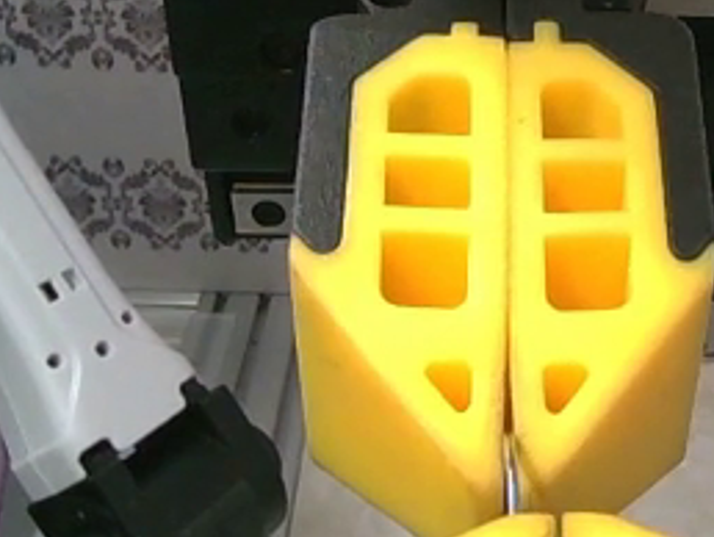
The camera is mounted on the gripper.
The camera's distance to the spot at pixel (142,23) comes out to 70.3 cm.
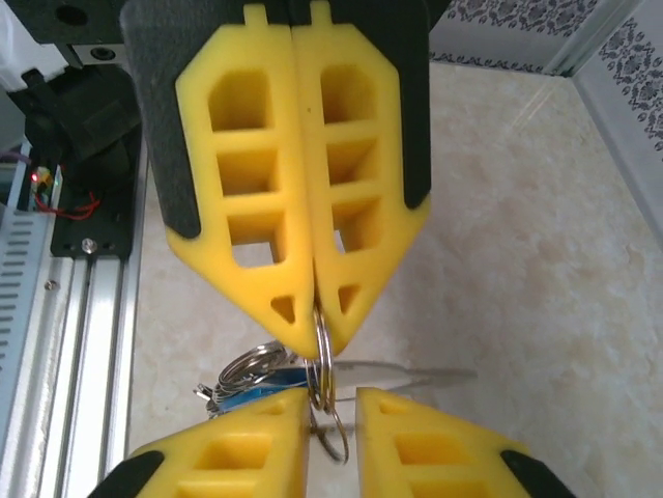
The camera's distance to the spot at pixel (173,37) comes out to 6.7 cm.
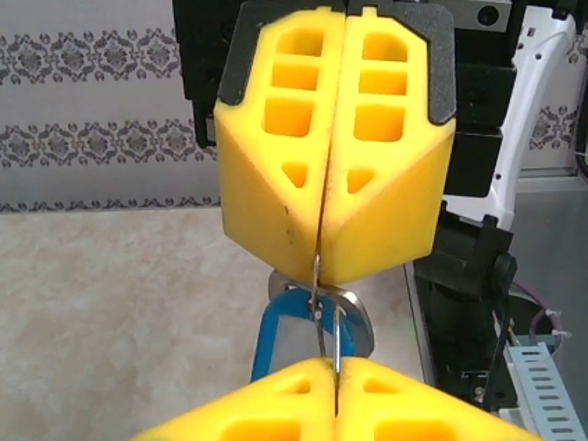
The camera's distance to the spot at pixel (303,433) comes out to 7.1 cm.
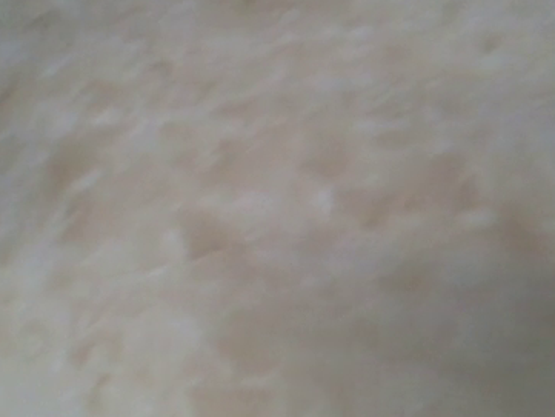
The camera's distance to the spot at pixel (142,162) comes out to 38.5 cm.
